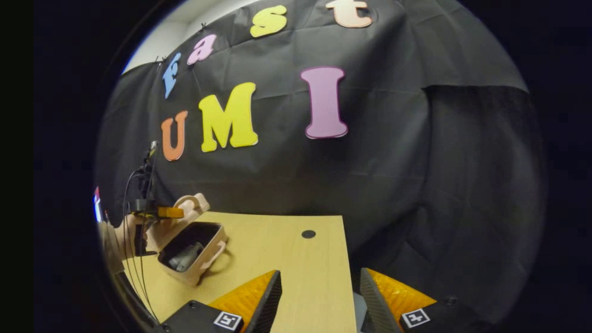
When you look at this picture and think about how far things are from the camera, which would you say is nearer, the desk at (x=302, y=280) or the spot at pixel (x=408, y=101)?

the desk at (x=302, y=280)

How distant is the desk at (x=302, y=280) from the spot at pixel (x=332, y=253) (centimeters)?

approximately 16.9 cm

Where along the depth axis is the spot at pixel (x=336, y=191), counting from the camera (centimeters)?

approximately 83.1 cm

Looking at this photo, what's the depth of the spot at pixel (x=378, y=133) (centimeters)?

approximately 75.8 cm

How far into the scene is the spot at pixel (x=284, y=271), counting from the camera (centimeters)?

approximately 52.5 cm

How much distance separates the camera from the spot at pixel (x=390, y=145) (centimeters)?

approximately 76.1 cm

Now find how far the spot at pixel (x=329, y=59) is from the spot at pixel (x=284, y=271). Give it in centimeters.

approximately 92.2 cm

